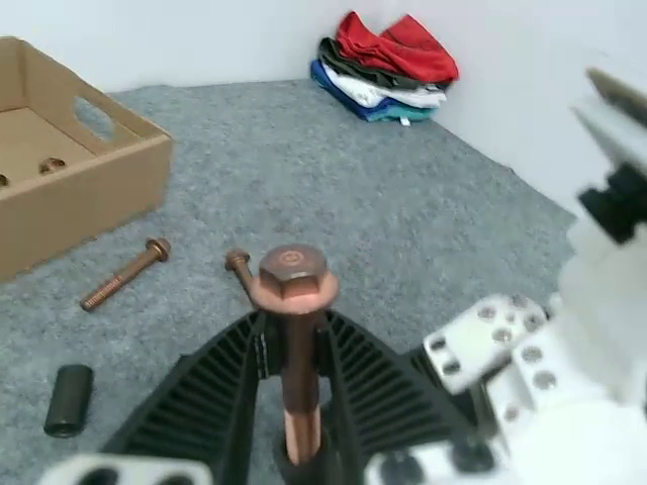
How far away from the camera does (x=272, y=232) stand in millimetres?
354

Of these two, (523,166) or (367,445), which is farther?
(523,166)

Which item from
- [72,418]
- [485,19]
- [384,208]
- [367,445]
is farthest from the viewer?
[485,19]

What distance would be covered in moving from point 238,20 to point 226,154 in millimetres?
222

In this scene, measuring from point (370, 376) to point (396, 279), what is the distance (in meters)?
0.275

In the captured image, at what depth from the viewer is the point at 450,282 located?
0.390 meters

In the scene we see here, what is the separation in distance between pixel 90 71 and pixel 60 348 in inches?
13.27

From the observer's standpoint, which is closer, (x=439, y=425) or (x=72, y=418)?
(x=439, y=425)

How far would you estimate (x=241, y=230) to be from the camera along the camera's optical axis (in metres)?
0.345

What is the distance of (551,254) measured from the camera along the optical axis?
0.482 meters

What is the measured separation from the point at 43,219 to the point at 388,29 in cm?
58.2

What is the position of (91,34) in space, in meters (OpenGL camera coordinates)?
(-0.218, 0.199, -0.451)

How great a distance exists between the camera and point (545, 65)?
1.805 feet

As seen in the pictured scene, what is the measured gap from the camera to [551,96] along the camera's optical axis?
555 mm

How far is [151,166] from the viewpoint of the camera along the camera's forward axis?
0.322 m

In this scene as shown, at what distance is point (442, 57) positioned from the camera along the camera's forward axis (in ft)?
2.066

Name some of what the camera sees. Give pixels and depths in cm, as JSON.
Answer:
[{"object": "long copper-coloured metal bolt", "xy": [295, 345], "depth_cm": 11.9}]

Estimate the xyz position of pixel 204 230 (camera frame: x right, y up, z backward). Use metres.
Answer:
(-0.080, 0.005, -0.335)
